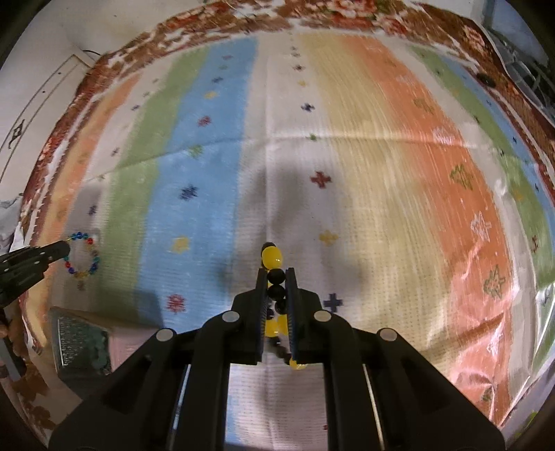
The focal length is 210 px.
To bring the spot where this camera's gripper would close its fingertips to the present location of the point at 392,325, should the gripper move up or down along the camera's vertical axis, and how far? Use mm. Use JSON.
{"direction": "down", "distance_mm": 50}

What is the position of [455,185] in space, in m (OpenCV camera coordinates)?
(0.217, -0.047, 0.189)

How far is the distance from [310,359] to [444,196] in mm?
230

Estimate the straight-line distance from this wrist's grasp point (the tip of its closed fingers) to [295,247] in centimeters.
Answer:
6.4

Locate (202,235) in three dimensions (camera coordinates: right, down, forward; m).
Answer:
(-0.075, 0.010, 0.204)

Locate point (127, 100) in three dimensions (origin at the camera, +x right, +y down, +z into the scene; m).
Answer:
(-0.375, -0.311, 0.363)

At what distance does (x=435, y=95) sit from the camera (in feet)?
0.827

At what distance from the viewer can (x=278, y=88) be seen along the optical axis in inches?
10.84

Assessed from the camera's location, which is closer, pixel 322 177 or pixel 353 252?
pixel 353 252

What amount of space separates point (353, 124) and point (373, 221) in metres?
0.130

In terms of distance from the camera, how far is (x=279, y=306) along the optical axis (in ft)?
0.389

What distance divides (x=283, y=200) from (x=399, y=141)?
16.7 centimetres

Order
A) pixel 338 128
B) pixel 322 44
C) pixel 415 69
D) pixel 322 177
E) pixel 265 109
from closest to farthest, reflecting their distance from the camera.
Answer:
pixel 322 177 < pixel 338 128 < pixel 265 109 < pixel 415 69 < pixel 322 44

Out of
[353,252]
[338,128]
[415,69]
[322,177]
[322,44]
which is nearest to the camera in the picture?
[353,252]

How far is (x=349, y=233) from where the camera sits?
0.615ft

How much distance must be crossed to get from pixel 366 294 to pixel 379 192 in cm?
10.3

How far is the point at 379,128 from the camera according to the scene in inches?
9.02

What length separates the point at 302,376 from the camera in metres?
0.141

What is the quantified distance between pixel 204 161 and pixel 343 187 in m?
0.162

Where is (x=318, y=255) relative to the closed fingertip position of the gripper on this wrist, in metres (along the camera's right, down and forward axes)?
(0.035, -0.009, 0.054)

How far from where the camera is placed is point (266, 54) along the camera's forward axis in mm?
333

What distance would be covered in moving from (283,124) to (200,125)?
11.9cm

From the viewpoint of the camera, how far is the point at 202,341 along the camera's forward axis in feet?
0.204

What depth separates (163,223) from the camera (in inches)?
8.52

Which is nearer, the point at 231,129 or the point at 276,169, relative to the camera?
the point at 276,169

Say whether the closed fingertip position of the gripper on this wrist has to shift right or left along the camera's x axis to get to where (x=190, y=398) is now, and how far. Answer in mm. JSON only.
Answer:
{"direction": "left", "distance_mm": 24}

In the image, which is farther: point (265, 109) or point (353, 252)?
point (265, 109)
